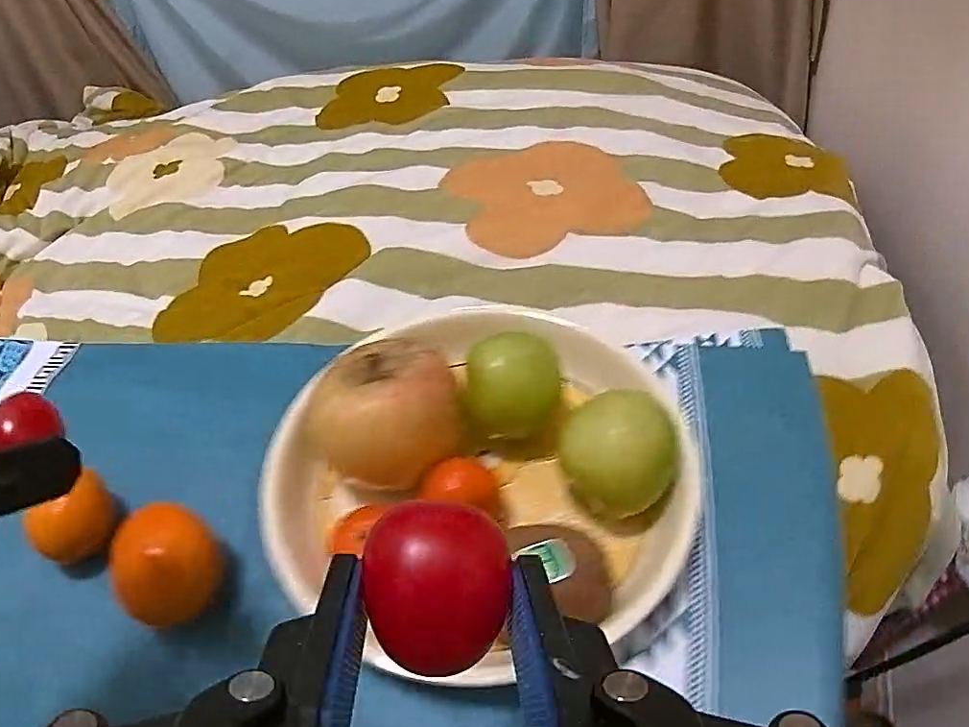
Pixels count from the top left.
A person stands opposite the camera, facing it. Is 'reach right from the red fruit at pixel (433, 561)' the right advice for getting the apple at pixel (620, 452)?
no

To slide the apple away from the red fruit at pixel (433, 561), which way do I push it, right or left, from the camera's view?
right

If someone blew on the bowl at pixel (305, 496) from the side facing away from the middle of the photo, which way would it drift in the image, right or left?
right

